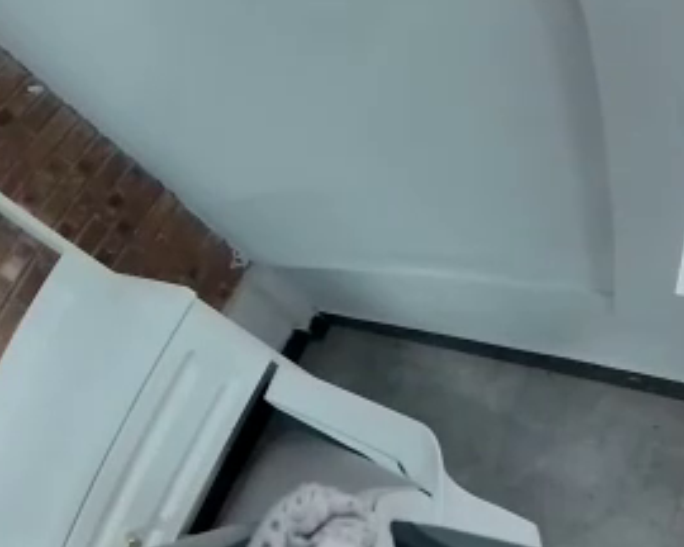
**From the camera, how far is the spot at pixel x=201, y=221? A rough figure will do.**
That's 113 centimetres.

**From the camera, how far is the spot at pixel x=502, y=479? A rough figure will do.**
That's 75 centimetres.

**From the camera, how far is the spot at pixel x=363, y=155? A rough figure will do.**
That's 58 centimetres.

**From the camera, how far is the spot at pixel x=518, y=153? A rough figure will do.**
That's 44 centimetres.

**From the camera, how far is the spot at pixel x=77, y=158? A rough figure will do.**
That's 87 centimetres.

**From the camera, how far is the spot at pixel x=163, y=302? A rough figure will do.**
That's 46 centimetres.

